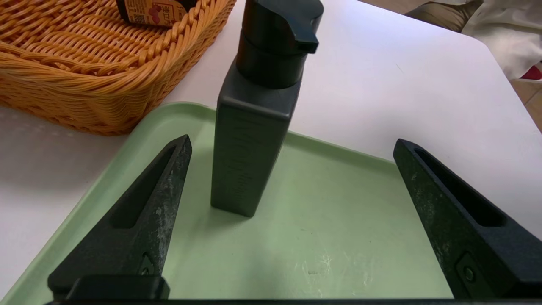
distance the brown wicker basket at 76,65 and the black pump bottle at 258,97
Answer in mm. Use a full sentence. Measured point to point, the brown wicker basket at 76,65 and the black pump bottle at 258,97 are 93 mm apart.
